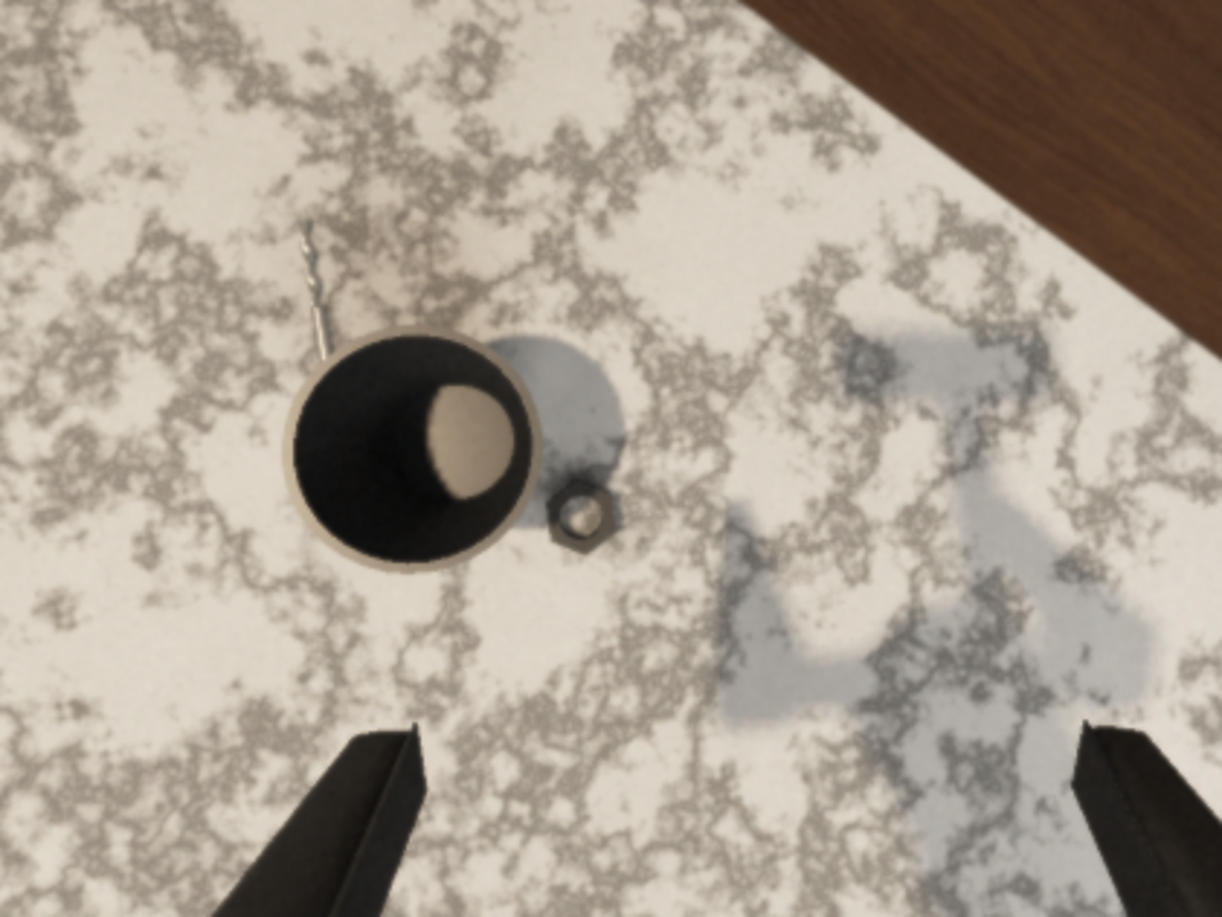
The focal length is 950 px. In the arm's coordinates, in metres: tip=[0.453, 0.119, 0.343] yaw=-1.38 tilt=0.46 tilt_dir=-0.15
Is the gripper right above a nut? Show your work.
Nut: pixel (596, 535)
Where the gripper would land: (621, 522)
Offset right in the image ≈ -0.011 m
Offset up in the image ≈ -0.004 m
Image right, in the arm's axes = (cos(yaw), sin(yaw)) = (cos(-1.38), sin(-1.38)) = (0.190, -0.982)
Image up, in the arm's axes = (-sin(yaw), cos(yaw)) = (0.982, 0.190)
Move = offset right * image right + offset up * image up = -0.011 * (0.190, -0.982) + (-0.004) * (0.982, 0.190) = (-0.006, 0.010) m
New position = tip + move = (0.453, 0.119) + (-0.006, 0.010) = (0.447, 0.129) m
Distance to move = sqrt((-0.006)^2 + 0.010^2) = 0.012 m
Lined up (within 0.02 m)? 0.012 < 0.02, so yes
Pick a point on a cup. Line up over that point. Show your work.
Cup: pixel (413, 448)
Where the gripper would land: (621, 522)
Offset right in the image ≈ -0.081 m
Offset up in the image ≈ 0.030 m
Image right, in the arm's axes = (cos(yaw), sin(yaw)) = (cos(-1.38), sin(-1.38)) = (0.190, -0.982)
Image up, in the arm's axes = (-sin(yaw), cos(yaw)) = (0.982, 0.190)
Move = offset right * image right + offset up * image up = -0.081 * (0.190, -0.982) + 0.030 * (0.982, 0.190) = (0.014, 0.085) m
New position = tip + move = (0.453, 0.119) + (0.014, 0.085) = (0.467, 0.204) m
Distance to move = sqrt(0.014^2 + 0.085^2) = 0.086 m
Already lined up (within 0.02 m)? 0.086 >= 0.02, so no
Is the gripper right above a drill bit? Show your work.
Drill bit: pixel (314, 291)
Where the gripper would land: (621, 522)
Offset right in the image ≈ -0.118 m
Offset up in the image ≈ 0.090 m
Image right, in the arm's axes = (cos(yaw), sin(yaw)) = (cos(-1.38), sin(-1.38)) = (0.190, -0.982)
Image up, in the arm's axes = (-sin(yaw), cos(yaw)) = (0.982, 0.190)
Move = offset right * image right + offset up * image up = -0.118 * (0.190, -0.982) + 0.090 * (0.982, 0.190) = (0.066, 0.133) m
New position = tip + move = (0.453, 0.119) + (0.066, 0.133) = (0.519, 0.252) m
Distance to move = sqrt(0.066^2 + 0.133^2) = 0.148 m
Lined up (within 0.02 m)? 0.148 >= 0.02, so no
